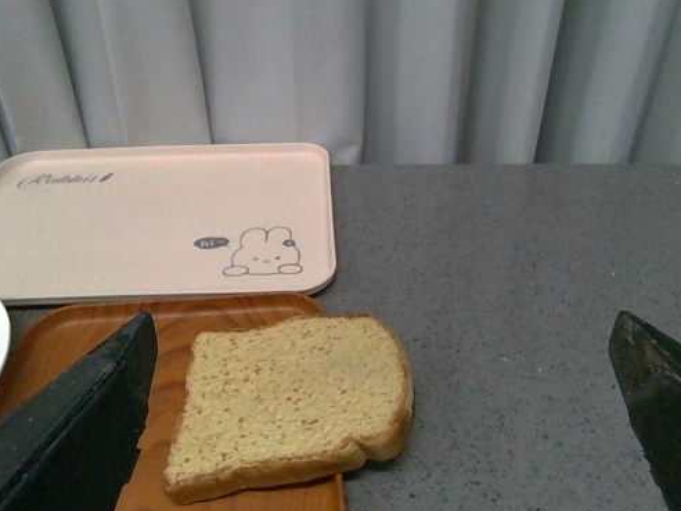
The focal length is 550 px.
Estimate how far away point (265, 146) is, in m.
0.651
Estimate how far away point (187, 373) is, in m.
0.358
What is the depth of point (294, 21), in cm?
57.2
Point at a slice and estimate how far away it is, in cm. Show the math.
Pixel: (296, 399)
Endpoints: (177, 421), (410, 377)
Span in pixels = √((410 - 177)² + (421 - 377)²) = 237 px
Actual span ≈ 14.1 cm
Distance = focal length · actual span / span in pixels = 550 · 14.1 / 237 = 32.7 cm
